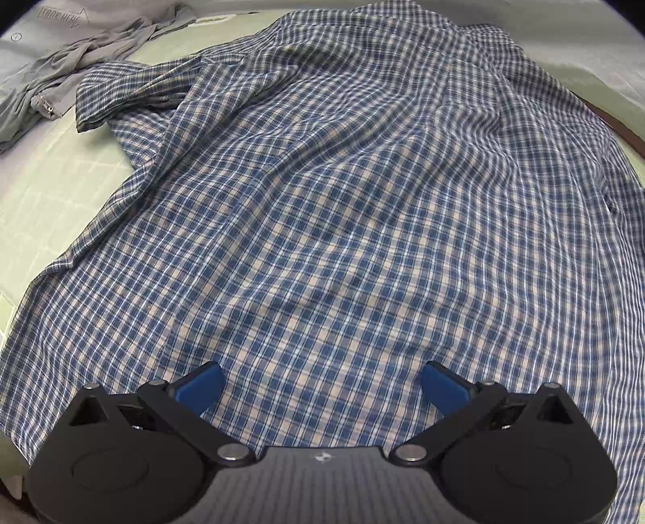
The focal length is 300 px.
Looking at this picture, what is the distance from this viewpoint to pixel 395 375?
139 millimetres

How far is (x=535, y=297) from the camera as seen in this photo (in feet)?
0.50

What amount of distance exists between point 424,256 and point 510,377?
0.273ft

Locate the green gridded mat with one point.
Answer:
[53,181]

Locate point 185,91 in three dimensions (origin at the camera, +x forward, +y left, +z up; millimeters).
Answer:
(208, 125, 186)

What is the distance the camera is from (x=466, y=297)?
0.492ft

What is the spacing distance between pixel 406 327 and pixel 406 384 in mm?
29

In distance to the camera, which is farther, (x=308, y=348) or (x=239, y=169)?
(x=239, y=169)

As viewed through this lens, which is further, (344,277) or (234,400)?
(344,277)

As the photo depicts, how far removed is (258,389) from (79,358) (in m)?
0.12

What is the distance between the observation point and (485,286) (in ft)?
0.50

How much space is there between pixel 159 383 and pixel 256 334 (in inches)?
2.42

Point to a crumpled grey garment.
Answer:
(69, 65)

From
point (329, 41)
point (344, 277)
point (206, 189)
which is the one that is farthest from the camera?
point (329, 41)

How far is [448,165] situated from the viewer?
17.8 centimetres

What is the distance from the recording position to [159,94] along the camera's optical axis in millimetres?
200

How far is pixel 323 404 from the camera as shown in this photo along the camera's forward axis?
0.14m

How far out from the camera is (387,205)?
0.17 metres

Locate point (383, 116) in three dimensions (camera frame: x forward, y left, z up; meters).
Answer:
(0.200, -0.046, 0.137)
